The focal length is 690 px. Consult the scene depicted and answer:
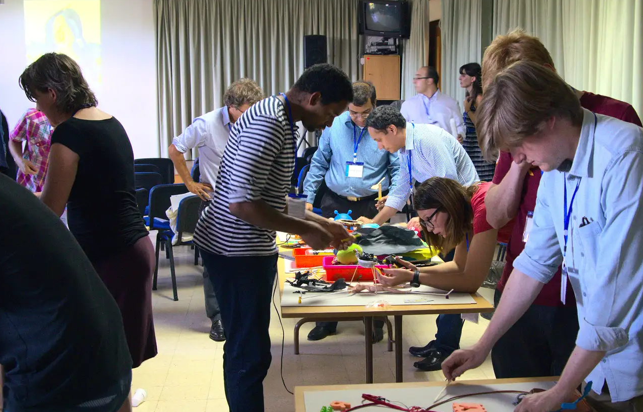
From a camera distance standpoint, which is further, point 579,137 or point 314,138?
point 314,138

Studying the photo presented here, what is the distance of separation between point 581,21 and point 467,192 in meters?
2.44

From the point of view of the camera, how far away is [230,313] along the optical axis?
2374mm

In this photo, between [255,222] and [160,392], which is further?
[160,392]

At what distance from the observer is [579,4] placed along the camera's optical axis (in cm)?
473

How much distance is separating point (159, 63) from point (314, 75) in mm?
8311

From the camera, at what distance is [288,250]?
3494mm

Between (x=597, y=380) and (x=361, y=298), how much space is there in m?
1.28

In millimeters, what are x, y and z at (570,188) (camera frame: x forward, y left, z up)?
(1346, -491, 34)

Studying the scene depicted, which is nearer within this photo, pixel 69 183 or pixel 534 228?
pixel 534 228

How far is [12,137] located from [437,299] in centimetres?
277

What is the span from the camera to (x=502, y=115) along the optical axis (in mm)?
1263

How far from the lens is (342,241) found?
2.64 m

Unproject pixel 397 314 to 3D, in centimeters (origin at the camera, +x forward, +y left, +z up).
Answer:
(253, -28, -40)

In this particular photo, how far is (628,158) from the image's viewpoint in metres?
1.20

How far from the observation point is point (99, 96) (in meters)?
10.2

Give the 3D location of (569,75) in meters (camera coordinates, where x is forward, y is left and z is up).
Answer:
(4.95, -1.80, 0.95)

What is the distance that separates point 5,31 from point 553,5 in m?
8.10

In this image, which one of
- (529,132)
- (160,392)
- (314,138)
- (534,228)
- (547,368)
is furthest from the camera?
(314,138)

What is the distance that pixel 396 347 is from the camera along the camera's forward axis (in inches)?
118

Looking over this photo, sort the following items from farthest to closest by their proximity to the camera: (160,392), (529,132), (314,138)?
(314,138) > (160,392) > (529,132)

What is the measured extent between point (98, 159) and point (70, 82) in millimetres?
267

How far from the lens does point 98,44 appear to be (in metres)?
10.1
